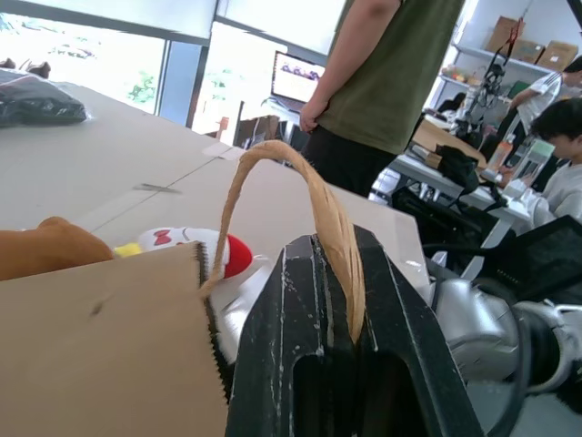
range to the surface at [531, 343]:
0.25 m.
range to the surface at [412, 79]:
0.98 m.
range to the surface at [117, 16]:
1.03 m.
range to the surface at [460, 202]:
1.29 m.
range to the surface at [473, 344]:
0.24 m.
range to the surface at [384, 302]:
0.06 m.
